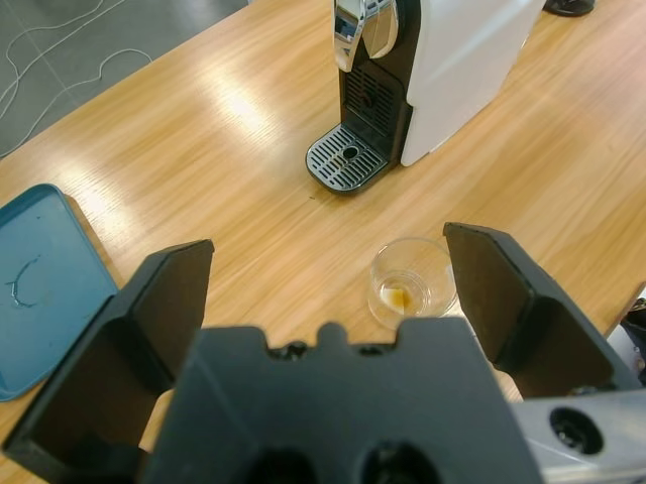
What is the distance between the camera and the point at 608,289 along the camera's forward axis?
31.1 cm

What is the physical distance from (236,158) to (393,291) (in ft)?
0.88

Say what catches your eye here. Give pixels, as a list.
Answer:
- glass [411, 281]

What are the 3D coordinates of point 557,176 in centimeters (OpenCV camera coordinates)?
(27.6, -10.2, 36.0)

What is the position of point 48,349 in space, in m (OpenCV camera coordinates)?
(-0.305, 0.096, 0.319)

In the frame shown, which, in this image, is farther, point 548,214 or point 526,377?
point 548,214

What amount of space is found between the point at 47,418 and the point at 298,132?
0.41m

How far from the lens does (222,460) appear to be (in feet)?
0.13

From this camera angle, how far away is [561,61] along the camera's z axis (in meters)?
0.43

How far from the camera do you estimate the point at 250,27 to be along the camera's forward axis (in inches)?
19.22

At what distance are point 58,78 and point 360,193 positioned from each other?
2180 mm

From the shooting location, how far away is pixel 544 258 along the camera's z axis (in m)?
0.33

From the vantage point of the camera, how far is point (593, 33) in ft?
1.46

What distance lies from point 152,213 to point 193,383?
39.2cm

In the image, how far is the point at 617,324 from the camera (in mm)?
297

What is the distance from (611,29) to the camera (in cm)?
44.8

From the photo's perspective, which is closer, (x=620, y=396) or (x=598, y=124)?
(x=620, y=396)

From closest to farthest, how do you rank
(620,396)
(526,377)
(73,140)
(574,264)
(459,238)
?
(620,396) < (526,377) < (459,238) < (574,264) < (73,140)
